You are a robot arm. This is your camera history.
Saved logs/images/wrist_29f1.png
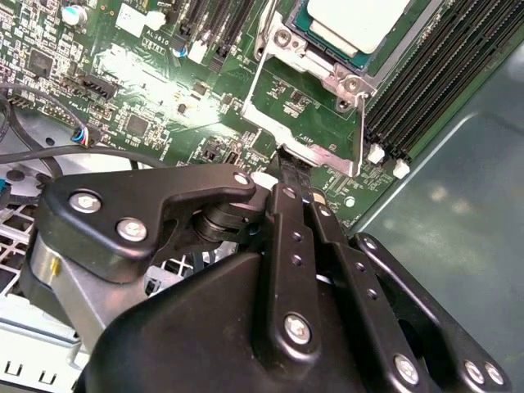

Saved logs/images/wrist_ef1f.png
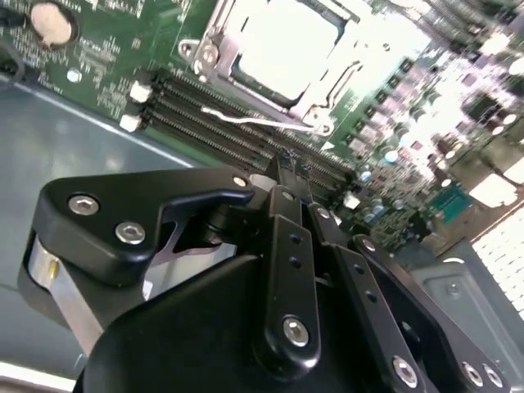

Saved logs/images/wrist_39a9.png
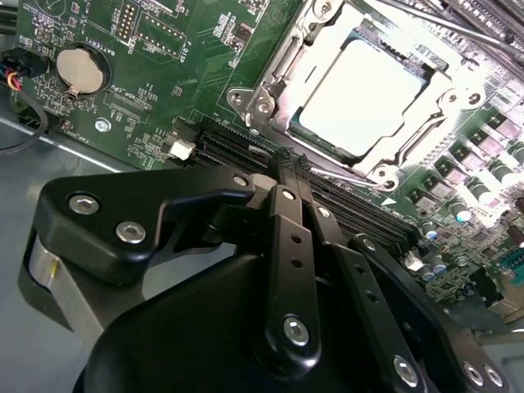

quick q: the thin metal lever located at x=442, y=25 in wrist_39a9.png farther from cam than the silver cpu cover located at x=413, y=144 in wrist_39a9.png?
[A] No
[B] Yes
A
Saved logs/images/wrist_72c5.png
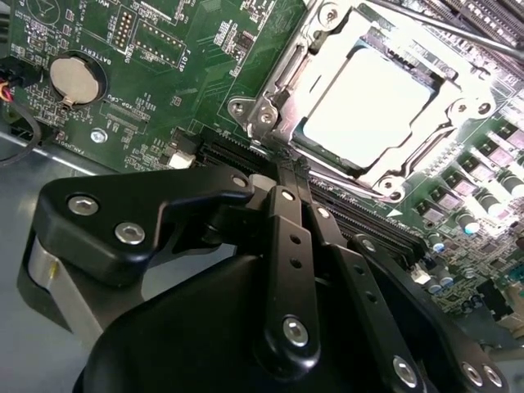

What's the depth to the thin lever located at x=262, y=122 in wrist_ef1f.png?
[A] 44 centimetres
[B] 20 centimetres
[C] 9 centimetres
B
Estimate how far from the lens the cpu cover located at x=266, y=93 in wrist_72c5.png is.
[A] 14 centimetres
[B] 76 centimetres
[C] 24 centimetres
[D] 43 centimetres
A
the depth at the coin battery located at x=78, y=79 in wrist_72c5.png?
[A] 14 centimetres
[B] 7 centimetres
A
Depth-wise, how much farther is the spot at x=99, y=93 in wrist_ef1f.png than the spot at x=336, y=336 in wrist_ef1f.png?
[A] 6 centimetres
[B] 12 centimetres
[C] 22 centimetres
B
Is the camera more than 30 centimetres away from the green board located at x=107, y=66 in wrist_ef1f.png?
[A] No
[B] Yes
A
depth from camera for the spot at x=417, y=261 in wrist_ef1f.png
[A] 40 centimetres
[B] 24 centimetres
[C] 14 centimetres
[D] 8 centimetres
B
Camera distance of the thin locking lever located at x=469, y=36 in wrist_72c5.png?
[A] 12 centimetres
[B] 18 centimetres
A
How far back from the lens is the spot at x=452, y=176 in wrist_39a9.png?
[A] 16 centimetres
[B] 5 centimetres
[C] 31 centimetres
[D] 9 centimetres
A
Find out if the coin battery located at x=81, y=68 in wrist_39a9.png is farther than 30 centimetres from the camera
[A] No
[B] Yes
A
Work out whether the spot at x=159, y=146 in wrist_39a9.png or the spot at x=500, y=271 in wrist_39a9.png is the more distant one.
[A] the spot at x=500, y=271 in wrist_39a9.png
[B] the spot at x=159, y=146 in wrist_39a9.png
A
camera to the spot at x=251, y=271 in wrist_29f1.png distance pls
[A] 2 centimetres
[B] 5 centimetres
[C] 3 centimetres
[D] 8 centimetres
D
